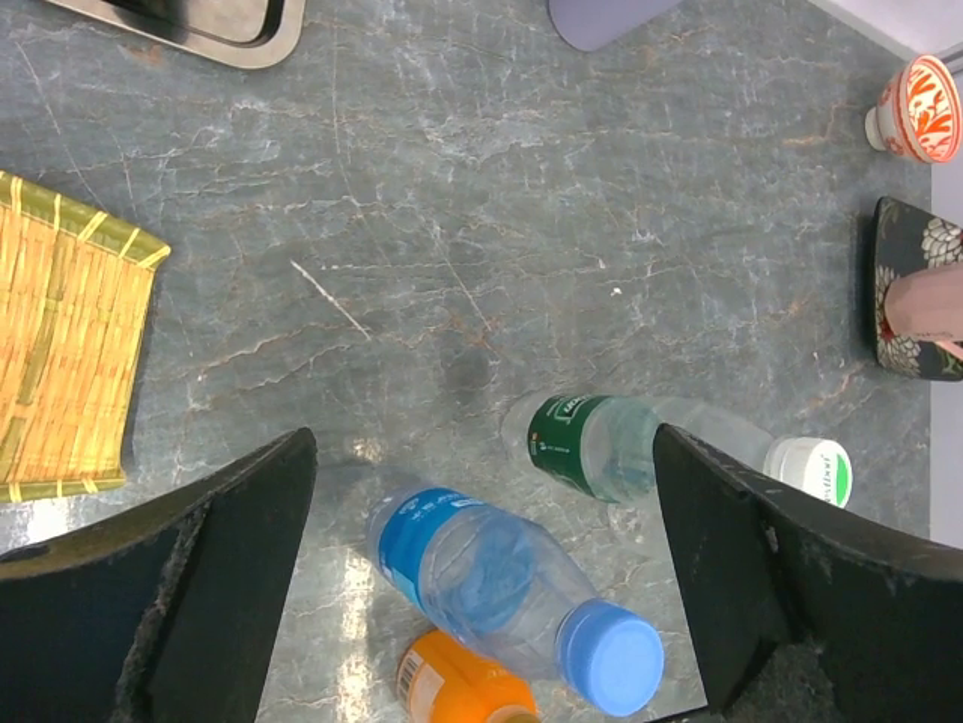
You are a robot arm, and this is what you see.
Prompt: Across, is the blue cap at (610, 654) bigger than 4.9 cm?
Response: No

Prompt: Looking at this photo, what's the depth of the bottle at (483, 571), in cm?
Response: Looks like 25 cm.

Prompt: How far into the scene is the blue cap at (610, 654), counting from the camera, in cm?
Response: 19 cm from the camera.

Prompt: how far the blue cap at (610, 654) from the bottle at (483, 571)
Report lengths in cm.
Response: Around 7 cm, point to point.

